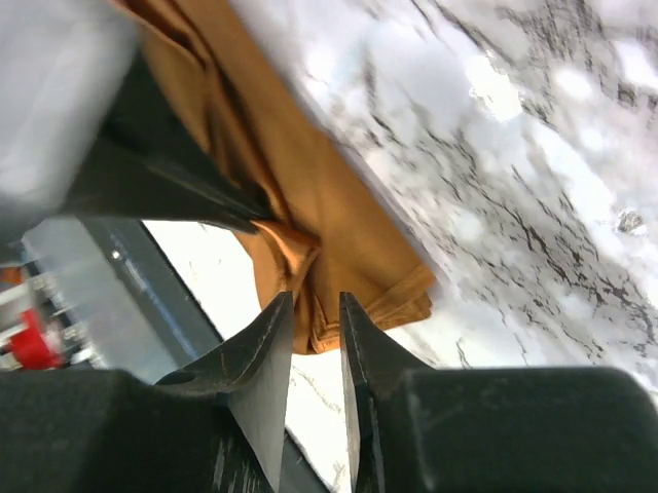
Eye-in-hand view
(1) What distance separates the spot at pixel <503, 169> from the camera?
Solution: From the viewpoint of this photo, the spot at pixel <503, 169> is 124 millimetres away.
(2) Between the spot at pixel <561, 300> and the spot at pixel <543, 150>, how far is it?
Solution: The 3D distance between the spot at pixel <543, 150> and the spot at pixel <561, 300> comes to 49 millimetres.
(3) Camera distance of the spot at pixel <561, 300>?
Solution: The camera is separated from the spot at pixel <561, 300> by 128 millimetres.
